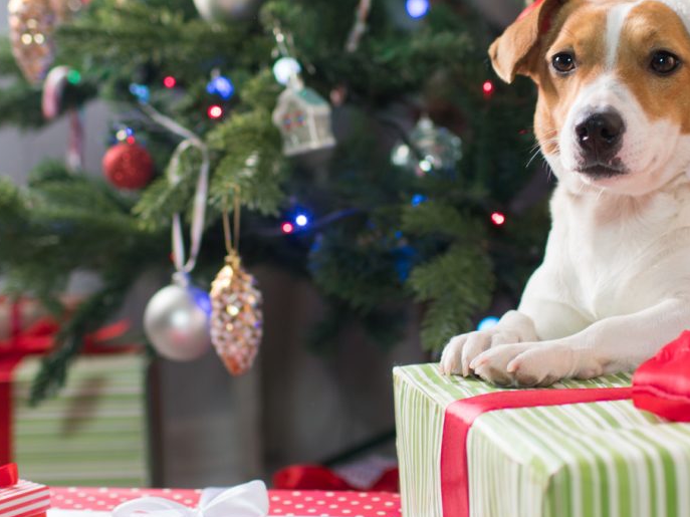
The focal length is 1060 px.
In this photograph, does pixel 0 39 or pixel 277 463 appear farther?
pixel 277 463

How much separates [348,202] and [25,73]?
50 cm

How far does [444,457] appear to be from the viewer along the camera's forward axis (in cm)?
78

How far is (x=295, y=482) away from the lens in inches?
53.7

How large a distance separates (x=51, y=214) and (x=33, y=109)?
11.7 inches

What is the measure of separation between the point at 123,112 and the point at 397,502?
32.4 inches

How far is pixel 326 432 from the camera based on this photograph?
2089mm

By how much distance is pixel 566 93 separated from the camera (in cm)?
89

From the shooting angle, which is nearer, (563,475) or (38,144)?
(563,475)

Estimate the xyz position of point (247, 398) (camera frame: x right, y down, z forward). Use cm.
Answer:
(-18, 25, 195)

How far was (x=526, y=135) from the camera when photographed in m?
1.30

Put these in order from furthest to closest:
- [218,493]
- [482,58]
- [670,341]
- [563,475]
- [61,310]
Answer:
[61,310] > [482,58] > [218,493] > [670,341] > [563,475]

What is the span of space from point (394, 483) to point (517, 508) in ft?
2.66

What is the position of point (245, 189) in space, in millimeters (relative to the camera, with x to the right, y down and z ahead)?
(-108, -76, 1170)

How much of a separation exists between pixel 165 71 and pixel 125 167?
14 cm

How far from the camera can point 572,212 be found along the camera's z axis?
0.94 meters

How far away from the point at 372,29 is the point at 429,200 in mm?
344

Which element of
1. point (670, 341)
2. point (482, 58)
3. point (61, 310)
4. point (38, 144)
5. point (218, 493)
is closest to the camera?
point (670, 341)

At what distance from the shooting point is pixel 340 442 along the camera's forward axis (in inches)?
82.2

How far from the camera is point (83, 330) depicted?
1.52 metres

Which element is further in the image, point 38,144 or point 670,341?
point 38,144

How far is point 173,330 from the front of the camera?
135cm

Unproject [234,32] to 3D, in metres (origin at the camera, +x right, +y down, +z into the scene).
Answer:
(-0.14, -0.29, 1.35)
